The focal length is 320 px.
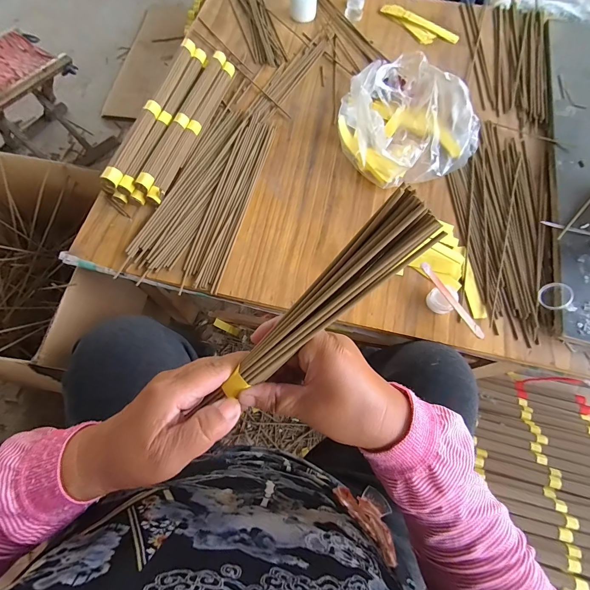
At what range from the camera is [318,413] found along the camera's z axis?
20.9 centimetres

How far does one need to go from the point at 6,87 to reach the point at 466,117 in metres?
1.124

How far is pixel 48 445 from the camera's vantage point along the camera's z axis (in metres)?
0.219

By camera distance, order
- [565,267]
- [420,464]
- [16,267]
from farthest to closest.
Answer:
[16,267] > [565,267] > [420,464]

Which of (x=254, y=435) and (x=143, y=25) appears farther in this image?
(x=143, y=25)

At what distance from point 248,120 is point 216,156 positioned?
94 mm

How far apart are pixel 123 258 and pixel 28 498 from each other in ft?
1.094

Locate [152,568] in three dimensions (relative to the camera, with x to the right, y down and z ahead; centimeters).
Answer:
(-8.4, 16.3, 18.8)

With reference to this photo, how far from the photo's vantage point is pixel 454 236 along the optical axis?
0.489 m

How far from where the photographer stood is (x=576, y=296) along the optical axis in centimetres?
43.7

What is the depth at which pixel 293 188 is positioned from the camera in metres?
0.522

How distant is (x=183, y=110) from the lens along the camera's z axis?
535mm

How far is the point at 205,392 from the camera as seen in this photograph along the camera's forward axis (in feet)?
0.713

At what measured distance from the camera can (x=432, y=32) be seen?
2.150 ft

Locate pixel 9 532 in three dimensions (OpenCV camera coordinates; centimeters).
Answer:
(-18.4, 15.3, 20.4)

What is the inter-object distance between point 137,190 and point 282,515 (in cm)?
46.6

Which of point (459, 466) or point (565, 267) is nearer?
point (459, 466)

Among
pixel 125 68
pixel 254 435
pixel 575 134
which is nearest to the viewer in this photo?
pixel 575 134

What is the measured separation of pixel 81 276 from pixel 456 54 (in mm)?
808

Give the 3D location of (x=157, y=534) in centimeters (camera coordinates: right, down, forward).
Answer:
(-9.2, 15.9, 21.0)

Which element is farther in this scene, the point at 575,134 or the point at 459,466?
the point at 575,134

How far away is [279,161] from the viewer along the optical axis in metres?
0.538

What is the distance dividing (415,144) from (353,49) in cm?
29.9
